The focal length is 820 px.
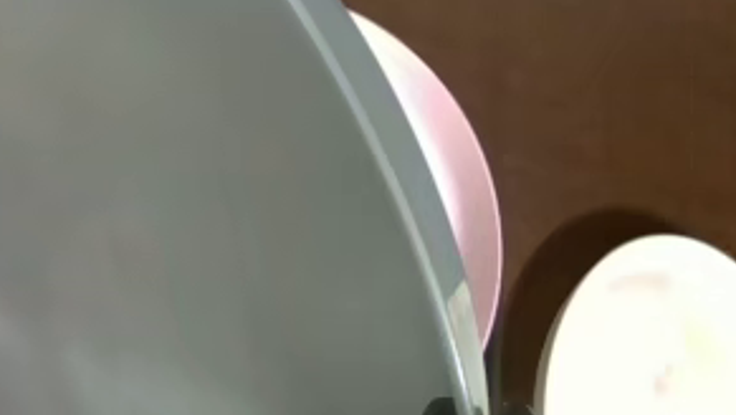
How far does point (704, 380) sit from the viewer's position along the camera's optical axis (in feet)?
1.38

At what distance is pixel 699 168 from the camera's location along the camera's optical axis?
466 millimetres

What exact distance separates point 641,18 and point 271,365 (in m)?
0.42

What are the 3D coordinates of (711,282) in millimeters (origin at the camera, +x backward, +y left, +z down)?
(-421, -183, 40)

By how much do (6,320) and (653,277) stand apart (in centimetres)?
33.3

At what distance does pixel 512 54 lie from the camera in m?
0.42

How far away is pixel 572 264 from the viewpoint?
40.4 centimetres

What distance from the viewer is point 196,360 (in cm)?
13.2

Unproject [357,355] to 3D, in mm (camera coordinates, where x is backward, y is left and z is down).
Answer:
(-116, 1, 20)

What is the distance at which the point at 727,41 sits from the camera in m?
0.51

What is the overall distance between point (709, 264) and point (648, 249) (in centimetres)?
4.8

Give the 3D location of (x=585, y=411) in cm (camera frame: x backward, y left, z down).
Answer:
(-38.1, -10.2, 9.5)

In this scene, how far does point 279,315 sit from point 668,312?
0.34 metres

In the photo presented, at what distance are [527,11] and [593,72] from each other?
0.168 feet

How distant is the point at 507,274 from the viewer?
0.38m

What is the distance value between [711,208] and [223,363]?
1.315 feet

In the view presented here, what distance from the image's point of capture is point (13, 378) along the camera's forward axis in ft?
0.49

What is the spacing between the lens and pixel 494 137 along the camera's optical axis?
402 mm
